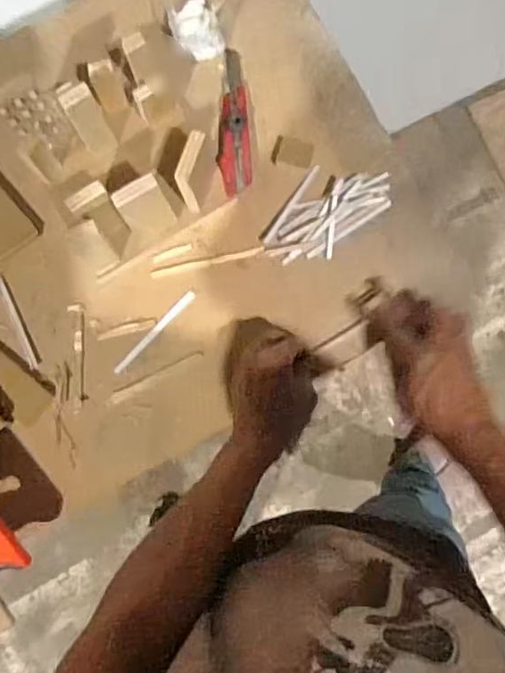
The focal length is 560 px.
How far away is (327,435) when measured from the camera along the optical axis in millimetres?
1270

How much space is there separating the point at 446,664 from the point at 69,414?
42.2cm

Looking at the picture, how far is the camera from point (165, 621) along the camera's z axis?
345 millimetres

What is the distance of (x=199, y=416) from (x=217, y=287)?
0.137 m

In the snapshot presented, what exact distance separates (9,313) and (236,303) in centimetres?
23.6

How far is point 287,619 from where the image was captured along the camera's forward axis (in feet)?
1.103

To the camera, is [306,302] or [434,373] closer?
[434,373]

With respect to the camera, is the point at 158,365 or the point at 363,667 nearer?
the point at 363,667

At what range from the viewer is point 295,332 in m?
0.597

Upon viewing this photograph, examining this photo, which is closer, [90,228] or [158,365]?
[90,228]

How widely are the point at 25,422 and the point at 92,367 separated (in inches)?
3.36

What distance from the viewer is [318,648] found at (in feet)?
1.009

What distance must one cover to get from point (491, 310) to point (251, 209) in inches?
35.15

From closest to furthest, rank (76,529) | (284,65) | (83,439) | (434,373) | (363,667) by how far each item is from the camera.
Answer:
(363,667) → (434,373) → (83,439) → (284,65) → (76,529)

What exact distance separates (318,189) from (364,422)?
763 mm

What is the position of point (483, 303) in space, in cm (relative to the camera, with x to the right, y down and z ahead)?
(53.2, -7.5, 131.1)

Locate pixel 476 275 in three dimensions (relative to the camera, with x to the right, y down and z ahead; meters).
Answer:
(0.525, -0.141, 1.330)

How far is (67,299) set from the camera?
59.3 cm

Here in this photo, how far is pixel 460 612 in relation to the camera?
0.308 metres

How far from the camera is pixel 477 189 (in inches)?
52.68

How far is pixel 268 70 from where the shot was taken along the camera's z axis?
24.95 inches

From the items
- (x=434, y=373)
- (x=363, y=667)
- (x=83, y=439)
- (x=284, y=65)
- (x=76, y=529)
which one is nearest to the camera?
(x=363, y=667)

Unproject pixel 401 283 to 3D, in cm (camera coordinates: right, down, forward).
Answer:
(15.9, -5.7, 60.8)
